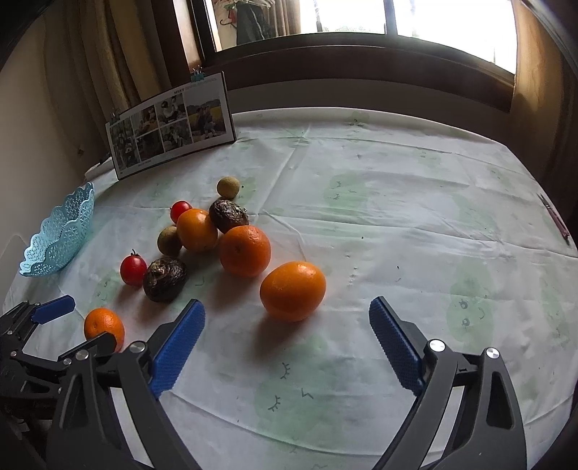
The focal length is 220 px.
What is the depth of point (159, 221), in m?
0.241
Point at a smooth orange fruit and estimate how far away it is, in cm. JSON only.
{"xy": [292, 291], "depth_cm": 12.4}
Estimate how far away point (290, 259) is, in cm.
17.6
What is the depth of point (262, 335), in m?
0.136
